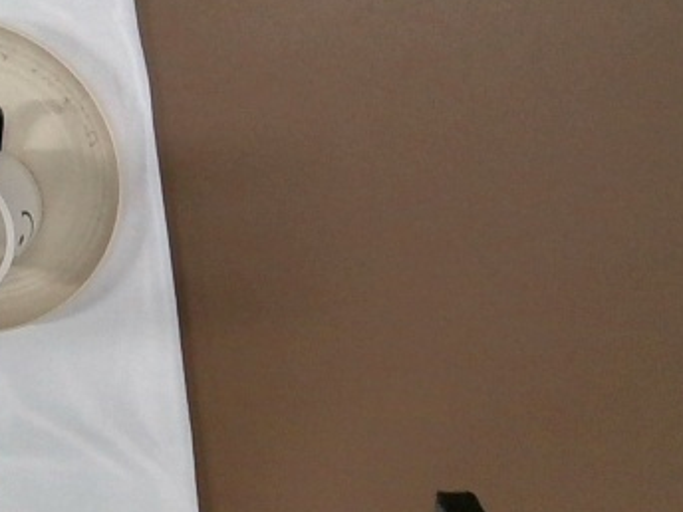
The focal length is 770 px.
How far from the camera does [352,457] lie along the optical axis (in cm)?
62.5

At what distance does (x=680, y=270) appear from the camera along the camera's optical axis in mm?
606

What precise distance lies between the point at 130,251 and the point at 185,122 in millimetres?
104

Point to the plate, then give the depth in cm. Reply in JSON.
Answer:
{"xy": [68, 139], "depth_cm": 52.6}

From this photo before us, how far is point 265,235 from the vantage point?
56.9 cm

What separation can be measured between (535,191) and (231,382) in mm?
271

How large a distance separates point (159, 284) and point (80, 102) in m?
0.145

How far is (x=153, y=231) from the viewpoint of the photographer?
554 millimetres

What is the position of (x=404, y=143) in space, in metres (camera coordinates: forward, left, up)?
(0.561, -0.044, 0.081)

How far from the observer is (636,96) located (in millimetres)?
567

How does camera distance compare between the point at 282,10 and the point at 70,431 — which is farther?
the point at 70,431

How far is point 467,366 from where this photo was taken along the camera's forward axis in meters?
0.612

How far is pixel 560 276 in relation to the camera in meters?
0.599

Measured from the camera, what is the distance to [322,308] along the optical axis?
1.932 ft

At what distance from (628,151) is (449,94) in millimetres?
138

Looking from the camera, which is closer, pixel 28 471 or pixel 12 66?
pixel 12 66

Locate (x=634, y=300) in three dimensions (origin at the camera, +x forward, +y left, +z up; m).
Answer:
(0.609, -0.220, -0.033)

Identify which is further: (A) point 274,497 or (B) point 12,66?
(A) point 274,497
